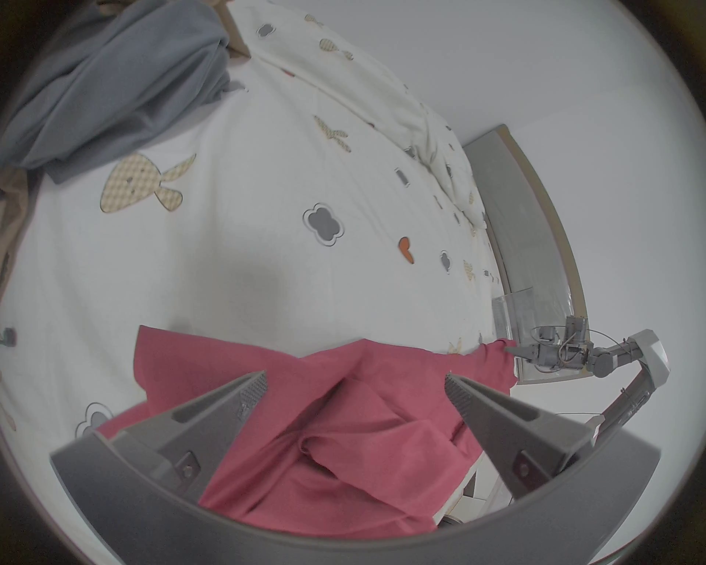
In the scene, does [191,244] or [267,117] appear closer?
[191,244]

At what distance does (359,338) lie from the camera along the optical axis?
7.02 inches

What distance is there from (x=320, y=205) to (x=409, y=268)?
152 mm

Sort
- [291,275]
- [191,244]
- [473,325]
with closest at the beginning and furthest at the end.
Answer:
[191,244], [291,275], [473,325]

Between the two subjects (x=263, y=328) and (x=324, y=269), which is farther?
(x=324, y=269)

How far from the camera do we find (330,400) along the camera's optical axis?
12.1 centimetres

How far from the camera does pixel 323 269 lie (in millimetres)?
175

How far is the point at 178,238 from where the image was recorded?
3.90 inches

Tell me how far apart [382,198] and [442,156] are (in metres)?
0.349

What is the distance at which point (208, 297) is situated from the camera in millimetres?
106

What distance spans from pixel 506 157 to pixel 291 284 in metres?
1.369

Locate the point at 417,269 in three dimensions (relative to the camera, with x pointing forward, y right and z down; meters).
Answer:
(0.284, 0.099, -0.021)

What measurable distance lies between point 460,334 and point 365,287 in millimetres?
252

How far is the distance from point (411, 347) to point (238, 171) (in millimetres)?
248

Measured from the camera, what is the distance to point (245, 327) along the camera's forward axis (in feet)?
0.387

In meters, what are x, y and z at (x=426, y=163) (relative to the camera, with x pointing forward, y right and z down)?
(0.472, 0.211, -0.342)

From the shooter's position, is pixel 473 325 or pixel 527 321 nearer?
pixel 473 325

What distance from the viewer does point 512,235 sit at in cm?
81.8

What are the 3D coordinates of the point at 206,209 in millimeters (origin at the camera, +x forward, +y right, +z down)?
(115, -109, -55)

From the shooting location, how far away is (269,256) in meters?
0.144

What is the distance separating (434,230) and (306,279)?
312mm

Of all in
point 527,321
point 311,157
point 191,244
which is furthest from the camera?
point 527,321

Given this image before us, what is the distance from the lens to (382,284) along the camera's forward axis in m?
0.221
